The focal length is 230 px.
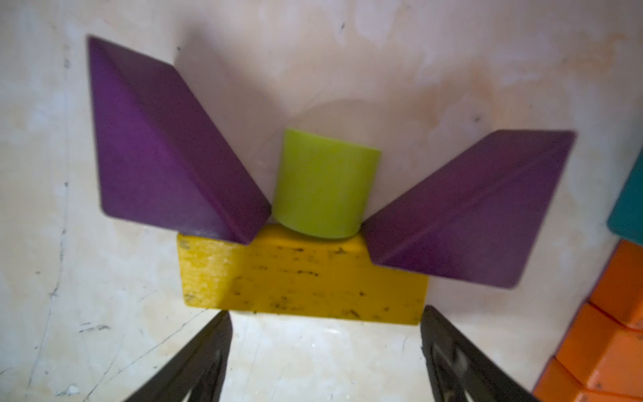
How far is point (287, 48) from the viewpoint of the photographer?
7.8cm

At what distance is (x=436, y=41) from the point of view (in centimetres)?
7.7

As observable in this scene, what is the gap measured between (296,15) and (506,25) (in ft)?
0.231

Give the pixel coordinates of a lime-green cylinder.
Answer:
[324, 185]

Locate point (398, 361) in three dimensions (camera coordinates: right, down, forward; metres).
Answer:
(0.037, 0.074, 0.109)

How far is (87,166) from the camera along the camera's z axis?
9.0 centimetres

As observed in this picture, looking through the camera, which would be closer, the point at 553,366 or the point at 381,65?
the point at 381,65

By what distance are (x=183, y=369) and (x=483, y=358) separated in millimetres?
92

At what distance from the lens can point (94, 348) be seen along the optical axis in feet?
0.366

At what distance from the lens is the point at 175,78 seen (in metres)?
0.075

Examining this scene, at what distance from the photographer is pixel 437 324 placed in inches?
3.49

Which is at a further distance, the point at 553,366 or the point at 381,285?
the point at 553,366

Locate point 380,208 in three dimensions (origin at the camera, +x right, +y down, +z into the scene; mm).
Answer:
(24, 3, 91)

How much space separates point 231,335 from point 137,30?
4.50 inches

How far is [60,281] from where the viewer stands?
0.338 feet

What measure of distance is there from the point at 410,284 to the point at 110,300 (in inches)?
5.25

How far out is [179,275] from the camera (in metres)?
0.101

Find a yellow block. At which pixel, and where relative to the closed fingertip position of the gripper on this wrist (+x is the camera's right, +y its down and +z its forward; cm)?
(302,278), offset (-0.7, -2.4, -1.4)
